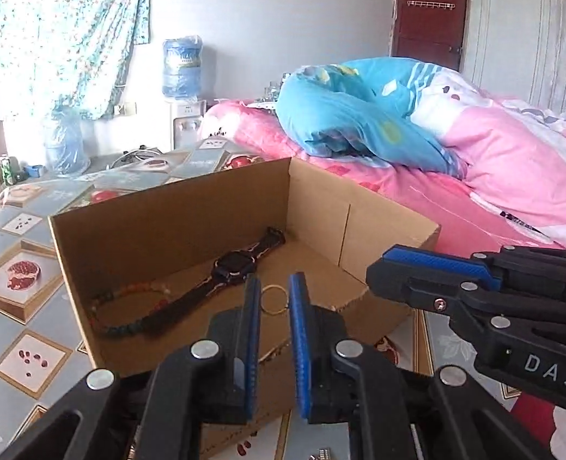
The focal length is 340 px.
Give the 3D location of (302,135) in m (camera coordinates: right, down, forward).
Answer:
(0.037, -0.180, 0.626)

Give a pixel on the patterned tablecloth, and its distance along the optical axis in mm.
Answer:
(13, 268), 326 mm

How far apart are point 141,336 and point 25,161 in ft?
6.66

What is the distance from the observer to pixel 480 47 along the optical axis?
2118 millimetres

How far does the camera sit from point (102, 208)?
11.19 inches

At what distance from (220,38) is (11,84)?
139.8cm

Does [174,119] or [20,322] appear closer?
[20,322]

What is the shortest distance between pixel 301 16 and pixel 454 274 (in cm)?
256.8

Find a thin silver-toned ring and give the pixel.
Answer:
[274,301]

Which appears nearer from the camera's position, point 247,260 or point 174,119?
point 247,260

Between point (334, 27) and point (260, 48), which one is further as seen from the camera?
point (334, 27)

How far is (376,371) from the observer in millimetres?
72

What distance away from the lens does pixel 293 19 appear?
2131mm

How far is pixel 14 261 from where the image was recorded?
0.34 m

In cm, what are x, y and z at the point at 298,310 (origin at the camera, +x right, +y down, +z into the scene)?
(0.5, 2.5, 10.1)

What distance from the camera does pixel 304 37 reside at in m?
2.25

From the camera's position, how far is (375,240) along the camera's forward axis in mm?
350

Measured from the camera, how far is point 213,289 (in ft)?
1.15

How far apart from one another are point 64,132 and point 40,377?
183.5 cm
